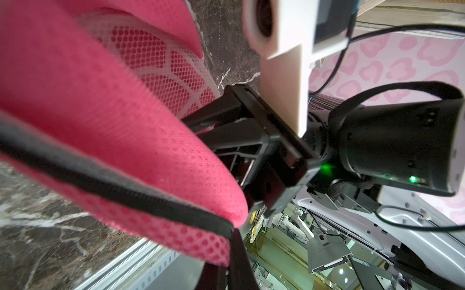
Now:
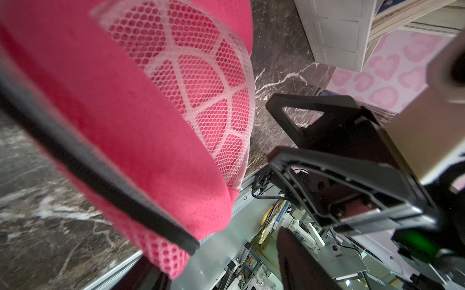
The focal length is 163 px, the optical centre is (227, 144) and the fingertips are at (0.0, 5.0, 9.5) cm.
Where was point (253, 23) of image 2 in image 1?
[211, 26]
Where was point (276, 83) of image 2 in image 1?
[244, 82]
